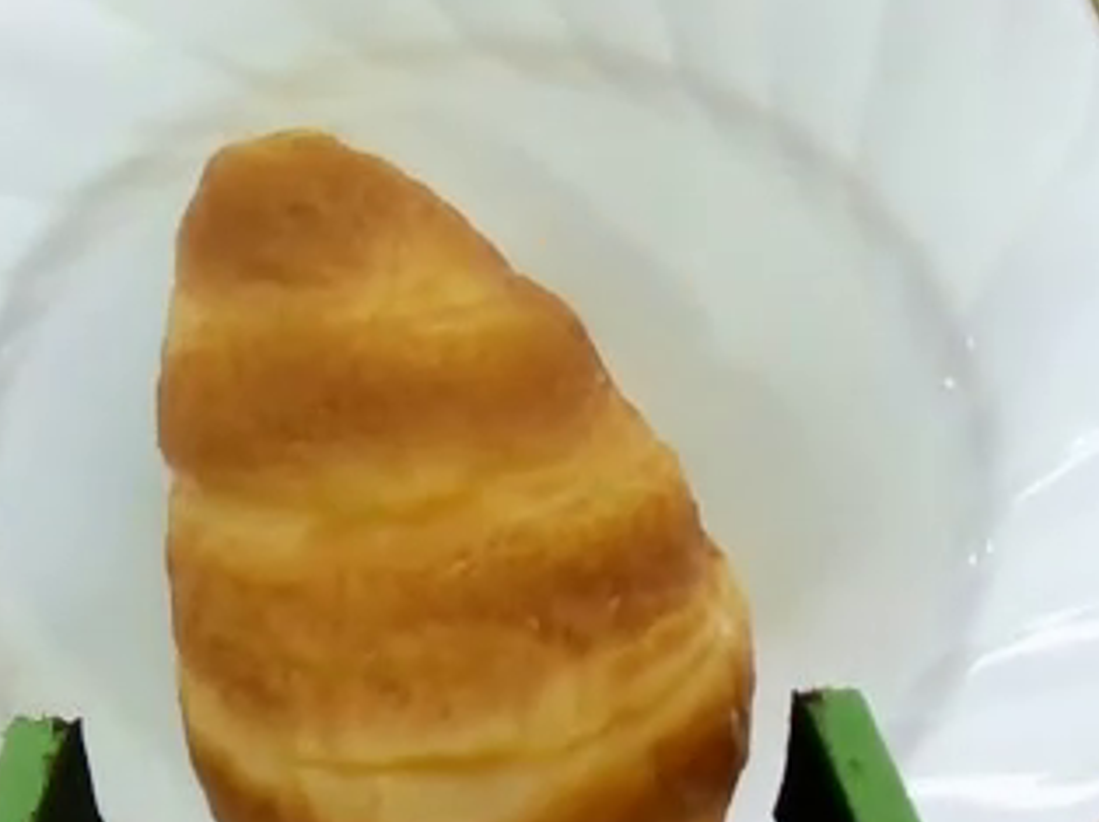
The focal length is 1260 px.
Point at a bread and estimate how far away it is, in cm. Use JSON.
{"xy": [460, 606], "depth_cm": 12.6}
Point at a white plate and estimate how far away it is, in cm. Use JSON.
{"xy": [747, 68], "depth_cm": 13.9}
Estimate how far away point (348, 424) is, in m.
0.127
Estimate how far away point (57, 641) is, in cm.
17.2
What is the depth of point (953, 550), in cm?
16.3
